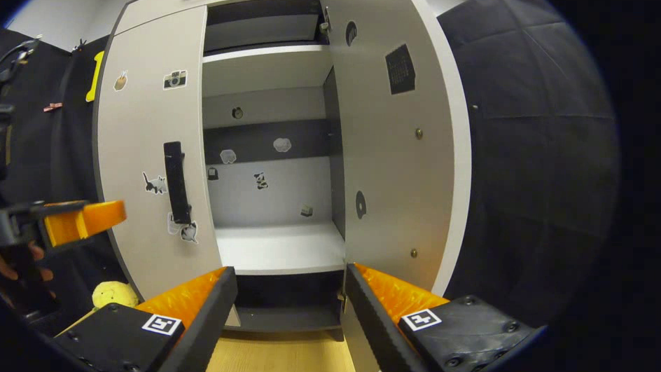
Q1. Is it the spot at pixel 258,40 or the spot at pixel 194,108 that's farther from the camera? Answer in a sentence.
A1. Depth comparison of the spot at pixel 258,40 and the spot at pixel 194,108: the farther is the spot at pixel 258,40.

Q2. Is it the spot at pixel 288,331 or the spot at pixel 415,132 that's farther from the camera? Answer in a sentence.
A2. Depth comparison of the spot at pixel 288,331 and the spot at pixel 415,132: the farther is the spot at pixel 288,331.

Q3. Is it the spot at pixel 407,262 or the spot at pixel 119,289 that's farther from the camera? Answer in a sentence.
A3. Depth comparison of the spot at pixel 407,262 and the spot at pixel 119,289: the farther is the spot at pixel 119,289.

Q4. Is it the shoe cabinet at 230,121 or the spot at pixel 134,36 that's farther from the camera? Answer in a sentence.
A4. Depth comparison of the shoe cabinet at 230,121 and the spot at pixel 134,36: the farther is the shoe cabinet at 230,121.

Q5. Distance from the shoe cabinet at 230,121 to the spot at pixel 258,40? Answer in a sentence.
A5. In the real scene, the spot at pixel 258,40 and the shoe cabinet at 230,121 are separated by 10.5 inches, point to point.

